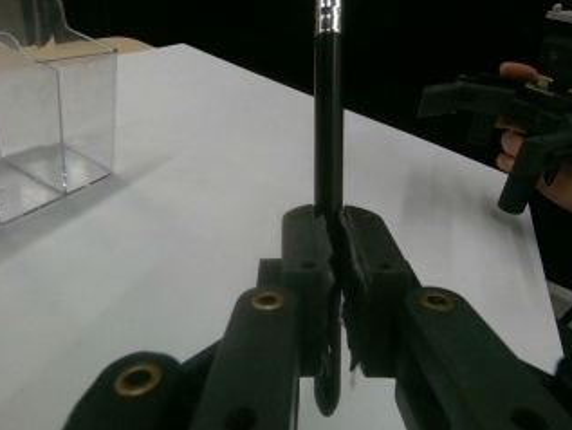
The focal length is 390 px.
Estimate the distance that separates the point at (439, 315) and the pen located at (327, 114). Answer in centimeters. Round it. The point at (439, 315) and the pen located at (327, 114) are 5 cm apart.
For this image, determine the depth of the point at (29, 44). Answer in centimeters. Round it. The point at (29, 44) is at a depth of 23 cm.
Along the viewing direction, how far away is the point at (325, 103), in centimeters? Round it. Looking through the camera, the point at (325, 103) is about 8 cm away.
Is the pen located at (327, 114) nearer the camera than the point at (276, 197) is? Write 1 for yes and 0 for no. 1
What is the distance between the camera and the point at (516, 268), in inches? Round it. The z-distance from the camera to the point at (516, 268) is 13 in.
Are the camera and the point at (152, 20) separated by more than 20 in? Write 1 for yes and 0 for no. 1
